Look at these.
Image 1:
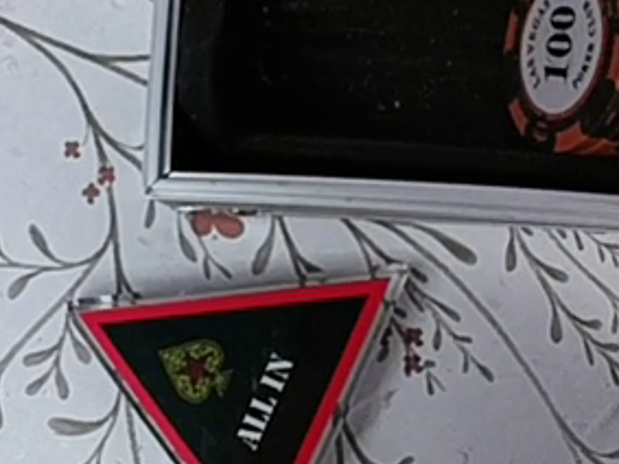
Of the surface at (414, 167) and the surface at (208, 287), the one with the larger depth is the surface at (208, 287).
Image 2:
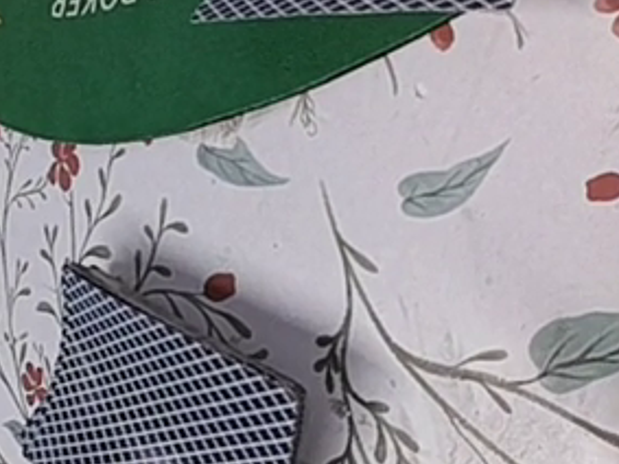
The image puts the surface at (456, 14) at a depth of 15.2 cm.
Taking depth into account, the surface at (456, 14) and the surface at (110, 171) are 11.7 cm apart.
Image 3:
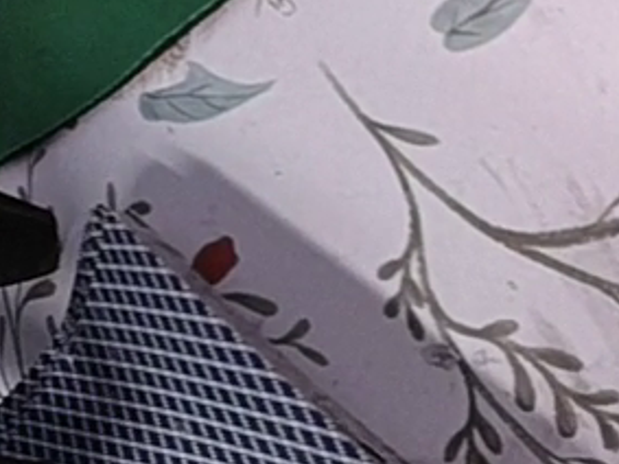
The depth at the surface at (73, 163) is 15.7 cm.
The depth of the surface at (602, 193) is 9.9 cm.
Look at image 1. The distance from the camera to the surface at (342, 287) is 13.9 cm.
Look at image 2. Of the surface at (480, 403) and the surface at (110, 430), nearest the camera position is the surface at (480, 403).
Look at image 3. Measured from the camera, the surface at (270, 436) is 11.1 cm away.
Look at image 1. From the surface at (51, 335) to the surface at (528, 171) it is 10.1 cm.
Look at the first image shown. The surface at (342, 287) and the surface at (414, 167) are 2.8 cm apart.
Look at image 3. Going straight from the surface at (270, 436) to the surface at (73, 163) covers 7.9 cm.
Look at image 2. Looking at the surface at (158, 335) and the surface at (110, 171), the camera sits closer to the surface at (158, 335).
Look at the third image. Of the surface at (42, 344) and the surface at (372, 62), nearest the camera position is the surface at (372, 62).
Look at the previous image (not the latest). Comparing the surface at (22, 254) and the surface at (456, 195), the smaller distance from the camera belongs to the surface at (456, 195).
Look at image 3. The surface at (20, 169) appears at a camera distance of 16.8 cm.
